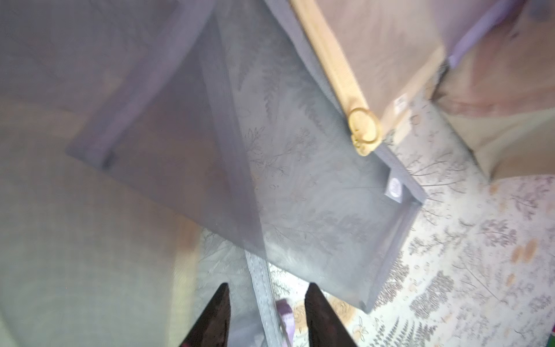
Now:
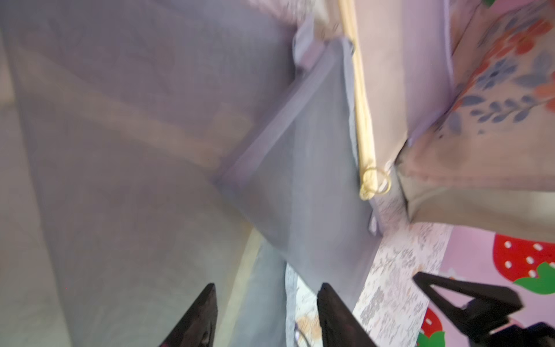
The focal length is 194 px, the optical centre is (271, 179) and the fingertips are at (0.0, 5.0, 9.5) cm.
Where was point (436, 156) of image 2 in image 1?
[507, 69]
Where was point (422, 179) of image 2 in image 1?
[483, 111]
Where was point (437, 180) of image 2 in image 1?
[509, 106]
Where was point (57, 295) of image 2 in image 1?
out of view
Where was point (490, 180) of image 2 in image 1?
out of view
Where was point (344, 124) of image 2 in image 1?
[293, 57]
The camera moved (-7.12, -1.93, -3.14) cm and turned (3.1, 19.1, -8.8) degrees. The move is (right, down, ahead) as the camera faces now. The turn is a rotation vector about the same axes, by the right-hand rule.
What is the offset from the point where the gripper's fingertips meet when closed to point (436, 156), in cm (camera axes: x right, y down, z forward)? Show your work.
Match in image 1: (507, 69)
Lens distortion: small
Corrected for the turn = (507, 69) rotated by (-3.1, -19.1, 8.8) degrees = (396, 131)
Parallax in x = 396 − 436 = -40 px
Pixels from centre = 396 − 271 = 125 px
Depth = (focal length × move right − pixels from centre × move ahead) / parallax = (194 × (-7.12) − 125 × (-3.14)) / (-40) = (-1381.28 − (-392.5)) / (-40) = -988.78 / (-40) = 24.7 cm
Right of the camera ≈ 21.1 cm
Down from the camera ≈ -2.8 cm
From the fingertips = (right, down, depth) − fingertips = (21.1, -2.8, 24.7) − (0.0, 5.0, 9.5) = (21.1, -7.8, 15.2) cm
Between the fingers? no
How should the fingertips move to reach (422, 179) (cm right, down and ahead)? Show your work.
Match in image 1: (483, 111)
Lens distortion: small
Corrected for the turn = (483, 111) rotated by (-3.1, -19.1, 8.8) degrees = (379, 158)
Parallax in x = 379 − 422 = -43 px
Pixels from centre = 379 − 271 = 108 px
Depth = (focal length × move right − pixels from centre × move ahead) / parallax = (194 × (-7.12) − 108 × (-3.14)) / (-43) = (-1381.28 − (-339.12)) / (-43) = -1042.16 / (-43) = 24.2 cm
Right of the camera = (x − centre x) × depth / focal length = (422 − 271) × 24.2 / 194 = 18.8 cm
Down from the camera = (y − centre y) × depth / focal length = (179 − 179) × 24.2 / 194 = 0.0 cm
From the fingertips = (right, down, depth) − fingertips = (18.8, 0.0, 24.2) − (0.0, 5.0, 9.5) = (18.8, -5.0, 14.7) cm
Between the fingers? no
